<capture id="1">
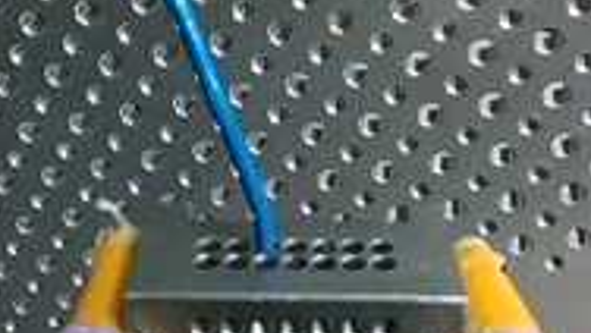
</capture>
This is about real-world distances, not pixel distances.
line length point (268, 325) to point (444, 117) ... 0.21 metres
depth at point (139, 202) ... 0.35 metres
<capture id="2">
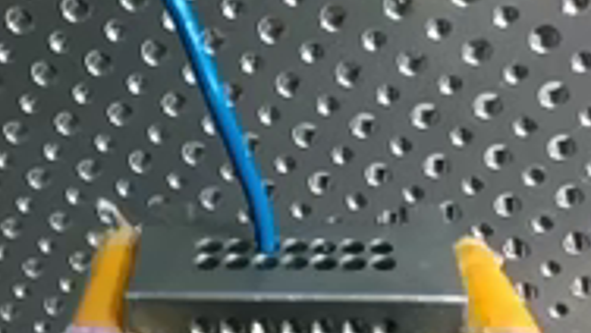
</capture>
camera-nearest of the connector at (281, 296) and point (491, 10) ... The connector at (281, 296)
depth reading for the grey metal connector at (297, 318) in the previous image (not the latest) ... 0.12 metres
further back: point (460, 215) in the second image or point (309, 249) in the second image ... Point (460, 215) in the second image
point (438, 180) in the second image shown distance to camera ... 0.32 metres
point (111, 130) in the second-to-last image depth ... 0.33 metres
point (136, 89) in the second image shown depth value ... 0.31 metres
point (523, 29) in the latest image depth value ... 0.28 metres
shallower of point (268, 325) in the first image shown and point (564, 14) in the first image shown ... Point (268, 325) in the first image shown
